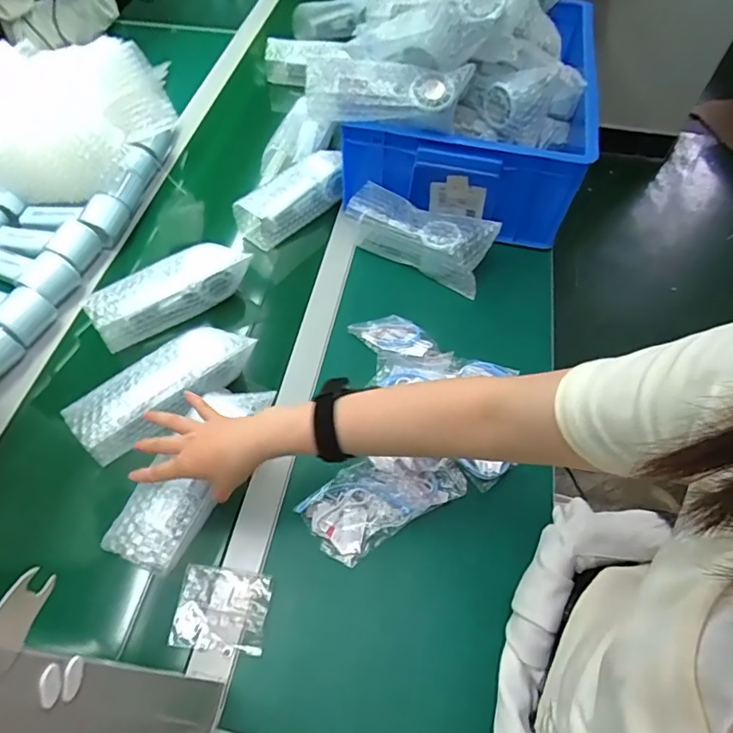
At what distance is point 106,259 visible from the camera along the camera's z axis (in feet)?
2.511

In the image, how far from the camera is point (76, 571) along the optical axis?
75.9 centimetres

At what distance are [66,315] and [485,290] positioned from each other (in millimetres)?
596

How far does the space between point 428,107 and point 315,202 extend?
0.236 m

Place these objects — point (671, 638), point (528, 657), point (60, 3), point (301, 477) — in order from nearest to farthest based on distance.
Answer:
point (671, 638) → point (528, 657) → point (301, 477) → point (60, 3)

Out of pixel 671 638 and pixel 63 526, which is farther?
pixel 63 526

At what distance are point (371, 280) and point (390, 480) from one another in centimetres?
35.3

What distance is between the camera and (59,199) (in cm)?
75.7

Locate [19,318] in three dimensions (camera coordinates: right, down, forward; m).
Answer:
(-0.430, -0.060, 0.636)

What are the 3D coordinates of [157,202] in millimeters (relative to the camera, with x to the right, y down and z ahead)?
(-356, -278, 874)

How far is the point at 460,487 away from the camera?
577 mm

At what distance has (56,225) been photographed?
0.742 meters

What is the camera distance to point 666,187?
6.570 feet

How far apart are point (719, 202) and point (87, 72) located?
82.20 inches

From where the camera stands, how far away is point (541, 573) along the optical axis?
1.499 ft

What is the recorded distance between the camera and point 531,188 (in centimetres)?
70.1

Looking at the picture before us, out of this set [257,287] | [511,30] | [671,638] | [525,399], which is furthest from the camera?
[257,287]

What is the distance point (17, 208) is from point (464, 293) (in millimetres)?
676

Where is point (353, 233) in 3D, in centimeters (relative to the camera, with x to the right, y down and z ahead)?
(-2.0, -19.7, 75.7)

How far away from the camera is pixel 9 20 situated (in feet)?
3.079

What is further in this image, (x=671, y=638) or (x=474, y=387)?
(x=474, y=387)

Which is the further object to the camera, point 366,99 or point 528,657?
point 366,99

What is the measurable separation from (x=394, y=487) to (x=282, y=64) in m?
0.871
